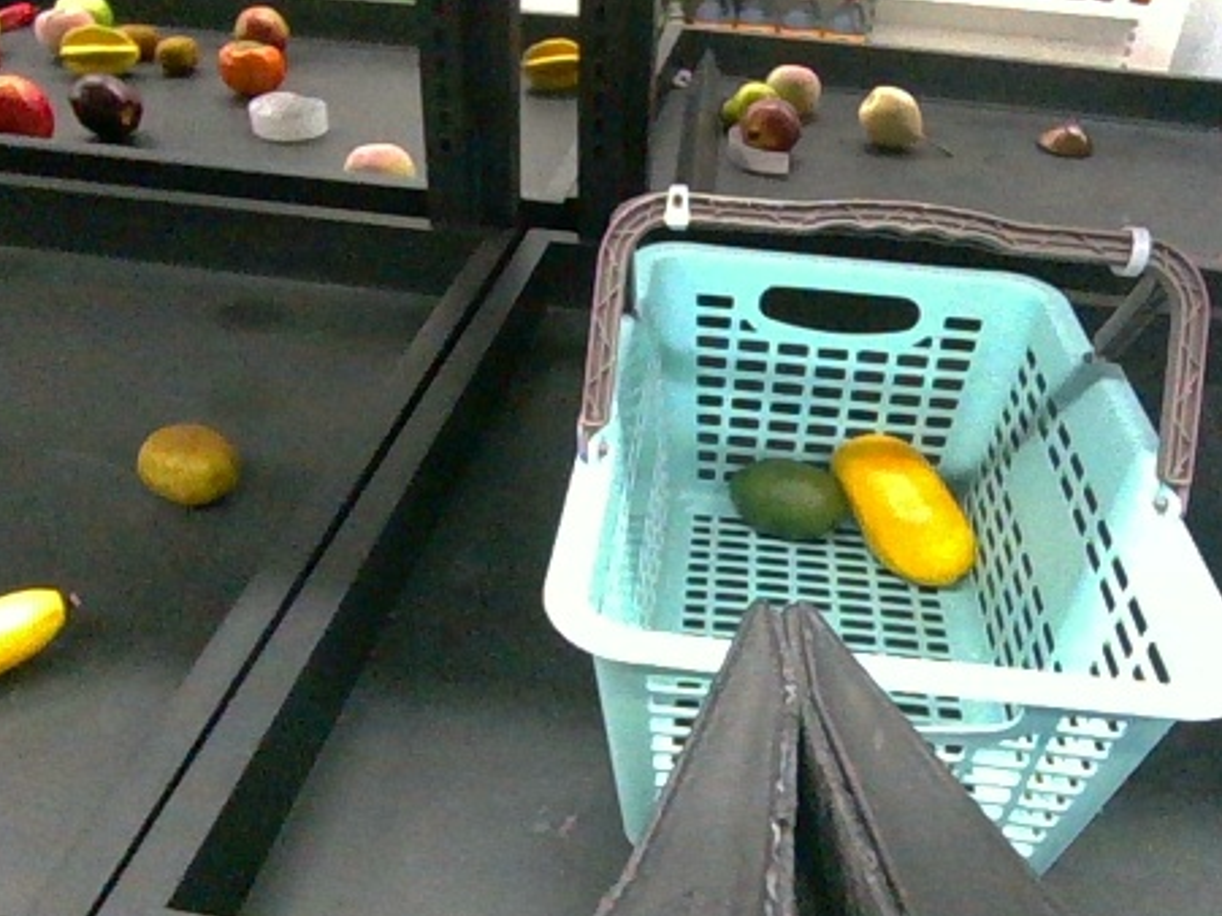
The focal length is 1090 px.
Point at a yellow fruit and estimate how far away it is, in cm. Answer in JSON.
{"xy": [188, 462], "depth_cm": 75.3}
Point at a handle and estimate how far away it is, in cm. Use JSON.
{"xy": [1133, 253], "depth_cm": 49.0}
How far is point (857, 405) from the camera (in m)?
0.76
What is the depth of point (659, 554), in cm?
71.8
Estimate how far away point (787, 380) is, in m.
0.76
